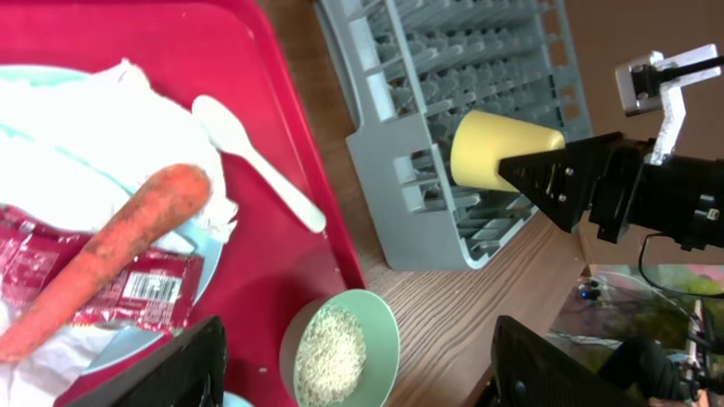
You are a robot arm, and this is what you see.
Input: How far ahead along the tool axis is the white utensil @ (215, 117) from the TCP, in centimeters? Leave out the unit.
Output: 22.0
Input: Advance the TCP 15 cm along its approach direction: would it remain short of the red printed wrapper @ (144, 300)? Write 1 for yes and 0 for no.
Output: 0
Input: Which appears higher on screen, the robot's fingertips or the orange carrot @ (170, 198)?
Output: the orange carrot @ (170, 198)
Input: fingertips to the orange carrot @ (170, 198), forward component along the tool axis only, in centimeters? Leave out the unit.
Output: 14.4
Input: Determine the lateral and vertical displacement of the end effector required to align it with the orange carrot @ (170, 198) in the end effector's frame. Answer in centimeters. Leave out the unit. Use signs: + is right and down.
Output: (-12.4, 2.8)
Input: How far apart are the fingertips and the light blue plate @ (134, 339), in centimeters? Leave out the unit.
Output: 21.0
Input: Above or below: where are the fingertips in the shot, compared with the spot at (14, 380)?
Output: above
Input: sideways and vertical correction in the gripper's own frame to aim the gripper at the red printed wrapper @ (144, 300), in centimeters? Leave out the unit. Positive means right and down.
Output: (-14.2, 8.8)
